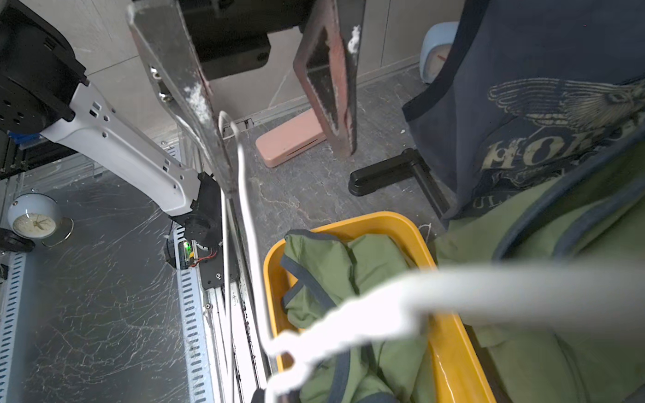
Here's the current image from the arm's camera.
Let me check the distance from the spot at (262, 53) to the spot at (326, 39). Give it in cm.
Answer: 4.6
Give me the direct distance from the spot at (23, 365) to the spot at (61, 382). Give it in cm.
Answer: 9.3
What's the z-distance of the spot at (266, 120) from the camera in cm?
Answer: 74.2
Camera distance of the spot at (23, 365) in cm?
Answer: 47.4
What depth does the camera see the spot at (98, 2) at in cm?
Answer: 50.1
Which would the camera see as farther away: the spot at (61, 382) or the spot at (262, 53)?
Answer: spot at (61, 382)
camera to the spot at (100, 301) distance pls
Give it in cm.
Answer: 52.6
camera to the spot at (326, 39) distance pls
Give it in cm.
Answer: 15.5
